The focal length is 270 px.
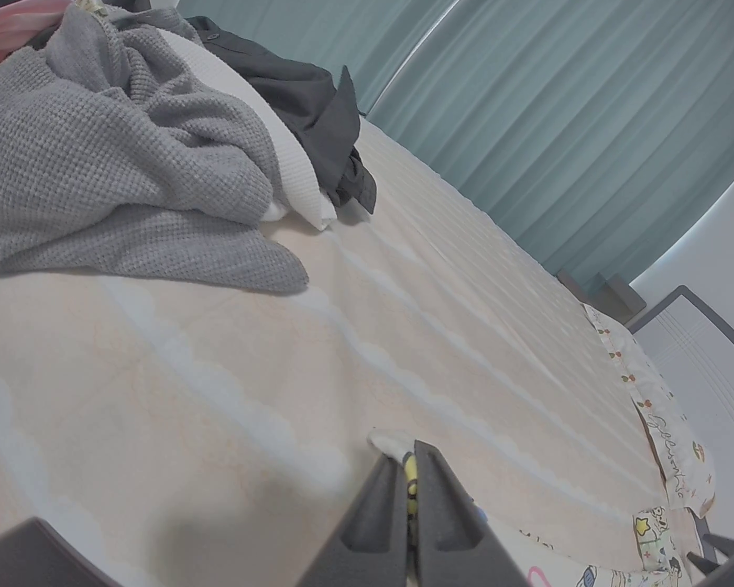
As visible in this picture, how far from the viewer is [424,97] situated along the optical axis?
1047mm

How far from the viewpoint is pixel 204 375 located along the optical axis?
0.347ft

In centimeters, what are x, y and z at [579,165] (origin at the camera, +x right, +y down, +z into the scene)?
(95.8, -61.8, 95.5)

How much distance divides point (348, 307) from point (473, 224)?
0.590m

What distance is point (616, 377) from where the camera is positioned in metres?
0.510

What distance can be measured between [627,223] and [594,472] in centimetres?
145.6

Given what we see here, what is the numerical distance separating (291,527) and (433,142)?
1352mm

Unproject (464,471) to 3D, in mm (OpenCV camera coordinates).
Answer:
(54, 103, 131)

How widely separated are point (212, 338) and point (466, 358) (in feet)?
0.604

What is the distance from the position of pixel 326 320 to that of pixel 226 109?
0.140 meters

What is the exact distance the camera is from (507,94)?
92.7cm

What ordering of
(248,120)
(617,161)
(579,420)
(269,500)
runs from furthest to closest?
(617,161) > (579,420) > (248,120) > (269,500)

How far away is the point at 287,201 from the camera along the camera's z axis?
18.8 centimetres

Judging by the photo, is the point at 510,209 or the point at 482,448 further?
the point at 510,209

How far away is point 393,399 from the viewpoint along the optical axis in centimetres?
14.6

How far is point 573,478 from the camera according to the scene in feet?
0.554

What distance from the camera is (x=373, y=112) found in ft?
3.754

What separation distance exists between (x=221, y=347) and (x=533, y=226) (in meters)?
1.416

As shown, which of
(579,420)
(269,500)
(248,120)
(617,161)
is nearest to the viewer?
(269,500)

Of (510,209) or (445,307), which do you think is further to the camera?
(510,209)

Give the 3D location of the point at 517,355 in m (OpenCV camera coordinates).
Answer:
(0.167, 0.070, 0.270)

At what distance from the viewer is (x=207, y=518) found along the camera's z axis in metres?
0.069

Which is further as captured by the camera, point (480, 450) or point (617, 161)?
point (617, 161)
